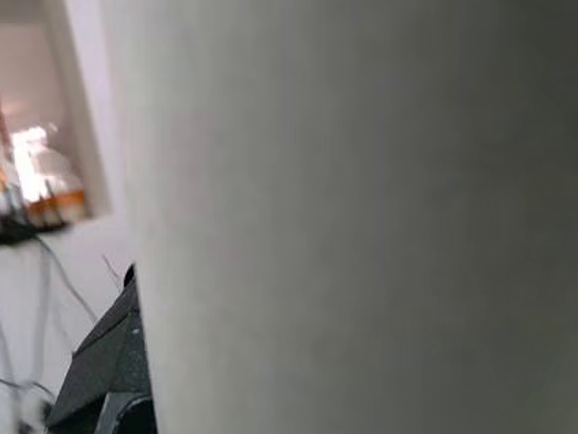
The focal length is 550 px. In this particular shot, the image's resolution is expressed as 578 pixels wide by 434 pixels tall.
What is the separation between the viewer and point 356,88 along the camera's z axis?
0.037m

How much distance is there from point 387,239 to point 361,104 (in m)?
0.010

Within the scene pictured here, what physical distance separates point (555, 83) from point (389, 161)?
12 mm

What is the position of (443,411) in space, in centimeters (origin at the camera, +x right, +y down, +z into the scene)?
(1.3, 1.6, 4.7)

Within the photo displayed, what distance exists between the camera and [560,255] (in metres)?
0.042

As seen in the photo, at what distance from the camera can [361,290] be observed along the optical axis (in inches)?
1.69

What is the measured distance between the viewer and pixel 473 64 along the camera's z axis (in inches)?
1.44

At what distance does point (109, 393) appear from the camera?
0.211ft

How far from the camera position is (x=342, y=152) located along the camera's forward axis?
0.128 ft

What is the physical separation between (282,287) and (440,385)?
0.015 metres

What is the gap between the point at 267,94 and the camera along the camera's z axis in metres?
0.038

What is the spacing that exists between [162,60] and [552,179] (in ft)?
0.095

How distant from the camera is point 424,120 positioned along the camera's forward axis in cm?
3.8

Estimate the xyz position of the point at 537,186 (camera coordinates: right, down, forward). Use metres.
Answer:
(0.017, -0.002, 0.039)

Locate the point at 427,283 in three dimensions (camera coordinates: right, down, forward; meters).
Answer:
(0.010, 0.005, 0.042)

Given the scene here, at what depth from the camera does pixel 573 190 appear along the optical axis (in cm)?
4.0
